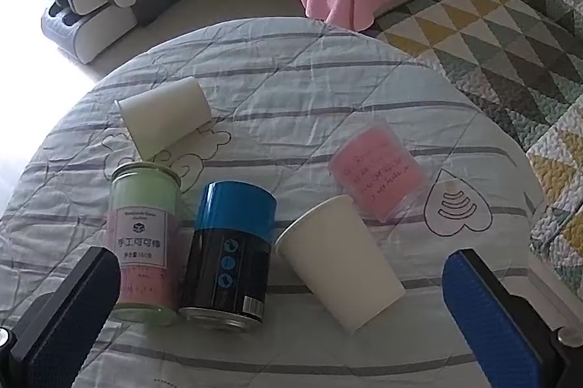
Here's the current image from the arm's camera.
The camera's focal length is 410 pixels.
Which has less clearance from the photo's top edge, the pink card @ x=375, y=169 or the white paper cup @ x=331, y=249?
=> the pink card
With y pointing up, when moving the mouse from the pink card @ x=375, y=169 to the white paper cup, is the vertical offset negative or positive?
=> negative
